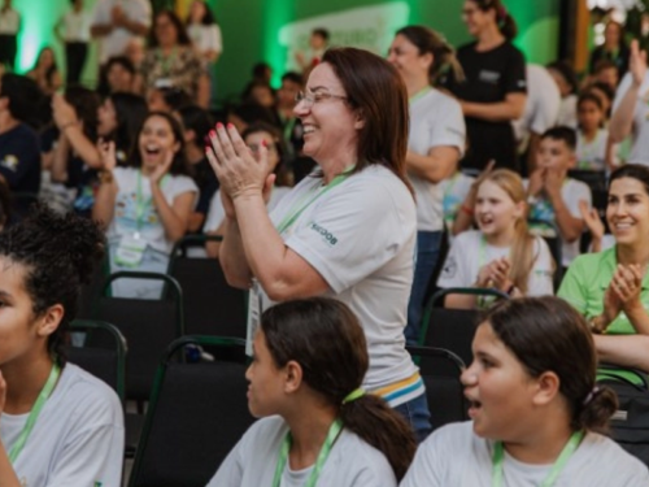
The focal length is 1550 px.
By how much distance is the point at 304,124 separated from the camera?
335 cm

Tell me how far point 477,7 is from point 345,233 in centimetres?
468

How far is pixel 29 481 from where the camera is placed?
10.5 ft

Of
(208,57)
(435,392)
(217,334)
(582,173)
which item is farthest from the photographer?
(208,57)

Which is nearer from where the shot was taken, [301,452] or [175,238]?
[301,452]

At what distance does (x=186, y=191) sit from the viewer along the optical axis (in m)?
7.22

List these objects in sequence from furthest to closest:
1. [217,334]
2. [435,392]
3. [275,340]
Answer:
[217,334] → [435,392] → [275,340]

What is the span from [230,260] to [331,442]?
49 centimetres

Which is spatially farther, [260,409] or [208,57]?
[208,57]

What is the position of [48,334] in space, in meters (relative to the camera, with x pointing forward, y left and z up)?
(3.31, 0.59, -0.19)

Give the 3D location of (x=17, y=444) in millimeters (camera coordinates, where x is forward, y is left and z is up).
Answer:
(3196, 633, -415)

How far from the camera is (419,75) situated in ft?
20.1

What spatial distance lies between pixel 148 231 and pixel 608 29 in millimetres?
6570

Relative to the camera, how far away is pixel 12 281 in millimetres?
3270

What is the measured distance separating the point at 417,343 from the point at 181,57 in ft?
21.9

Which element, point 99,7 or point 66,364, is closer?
point 66,364

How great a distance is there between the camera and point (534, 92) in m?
9.21

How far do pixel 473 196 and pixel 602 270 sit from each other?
6.67 feet

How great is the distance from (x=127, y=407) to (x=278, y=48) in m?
8.21

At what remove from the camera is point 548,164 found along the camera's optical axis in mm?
7495

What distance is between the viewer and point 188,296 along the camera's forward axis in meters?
6.23

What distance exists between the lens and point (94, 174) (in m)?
8.45

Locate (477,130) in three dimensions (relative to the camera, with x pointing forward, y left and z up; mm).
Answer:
(8022, -792, 587)
